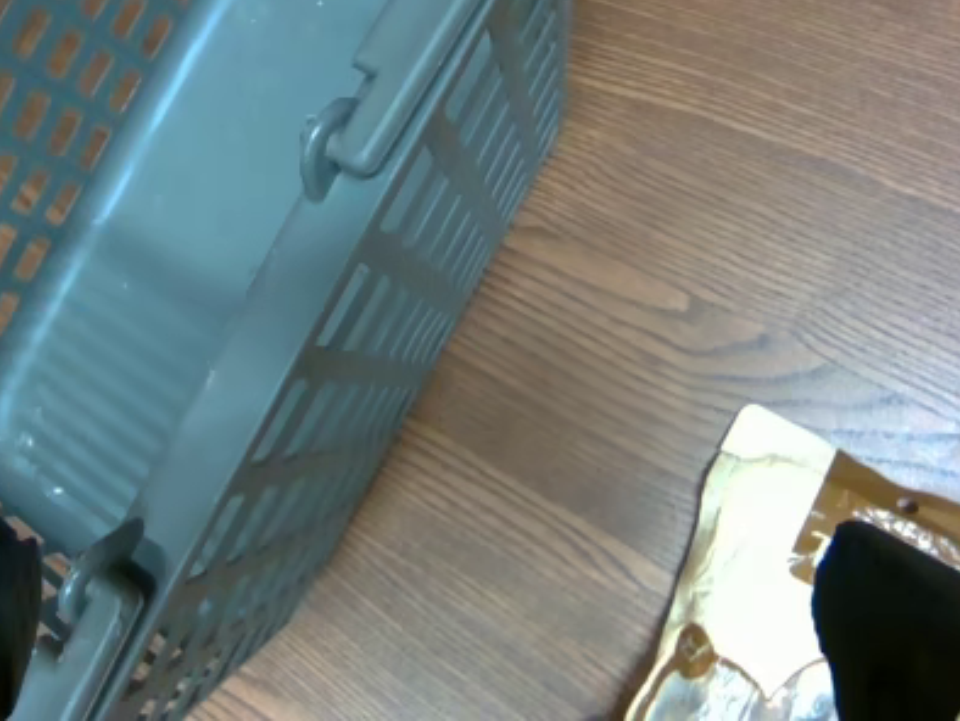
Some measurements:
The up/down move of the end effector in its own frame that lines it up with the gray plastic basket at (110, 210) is 9.6 cm down.
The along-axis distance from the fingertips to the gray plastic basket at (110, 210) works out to 37.3 cm.
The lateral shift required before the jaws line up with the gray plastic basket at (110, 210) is 17.7 cm left.
